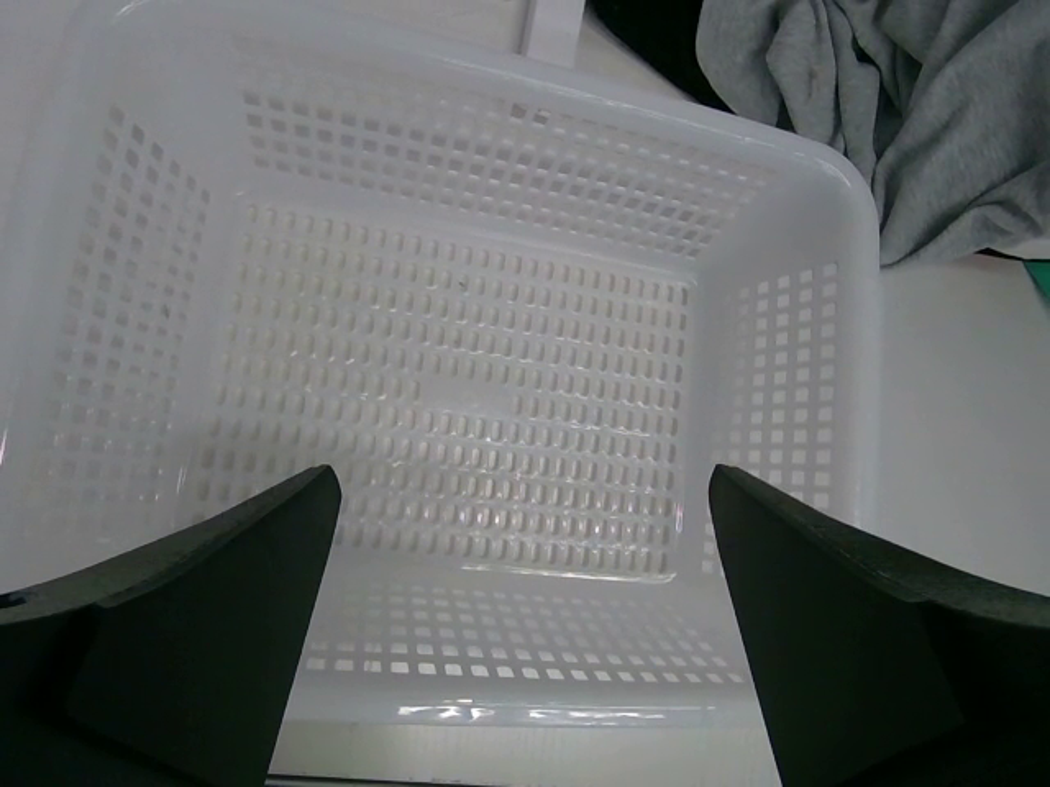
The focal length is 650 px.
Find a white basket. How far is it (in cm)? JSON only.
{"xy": [519, 291], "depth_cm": 36.4}
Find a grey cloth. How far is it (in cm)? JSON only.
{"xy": [924, 89], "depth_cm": 38.4}
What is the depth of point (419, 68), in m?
0.262
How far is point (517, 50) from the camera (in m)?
0.380
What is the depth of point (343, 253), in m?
0.342
